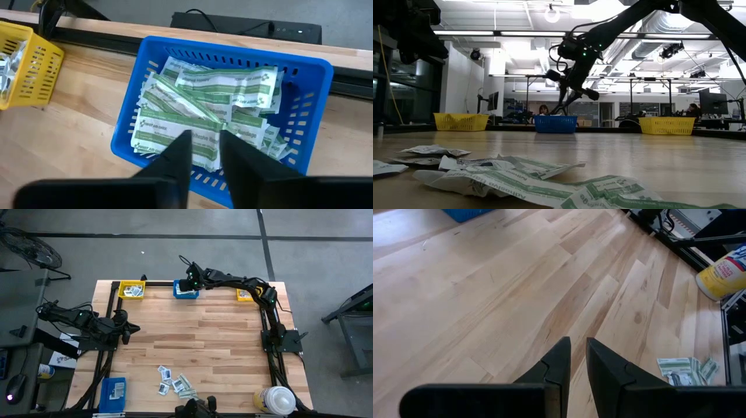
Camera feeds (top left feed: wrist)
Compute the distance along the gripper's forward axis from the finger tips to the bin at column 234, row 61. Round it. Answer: 6 cm
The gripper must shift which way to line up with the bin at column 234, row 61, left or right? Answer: Right
